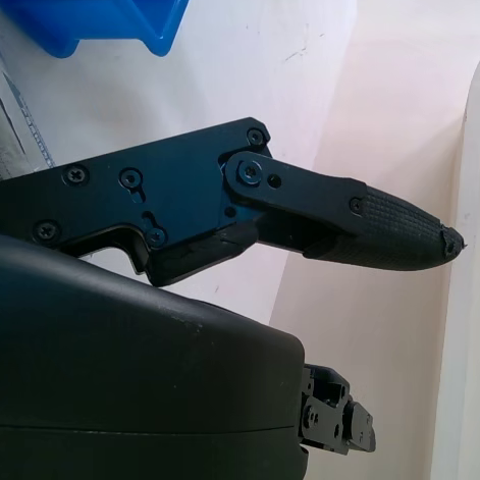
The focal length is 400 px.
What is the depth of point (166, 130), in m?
0.286
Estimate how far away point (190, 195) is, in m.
0.079
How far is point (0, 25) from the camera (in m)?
0.187
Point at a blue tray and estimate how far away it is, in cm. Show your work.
Location: (59, 21)
Edge pixels: (18, 24), (178, 24)
Size in pixels = 178 - 18 = 160 px
True size ≈ 8.0 cm
Depth = focal length * true size / size in pixels = 400 * 8.0 / 160 = 20.0 cm
